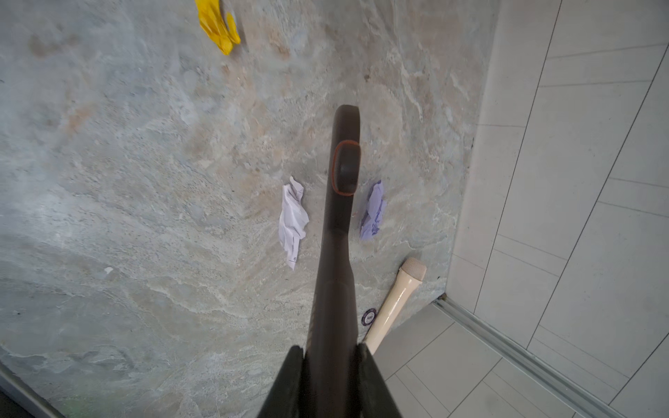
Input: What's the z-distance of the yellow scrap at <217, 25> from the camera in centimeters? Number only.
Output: 19.3
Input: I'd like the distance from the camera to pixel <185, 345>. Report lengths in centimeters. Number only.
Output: 30.1
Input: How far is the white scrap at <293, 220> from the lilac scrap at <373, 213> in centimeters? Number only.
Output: 12.8
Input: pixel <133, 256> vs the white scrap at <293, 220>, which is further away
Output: white scrap at <293, 220>
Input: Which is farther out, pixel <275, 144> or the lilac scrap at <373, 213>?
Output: lilac scrap at <373, 213>
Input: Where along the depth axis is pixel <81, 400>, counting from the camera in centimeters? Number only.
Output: 25.7
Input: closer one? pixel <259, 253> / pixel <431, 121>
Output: pixel <259, 253>
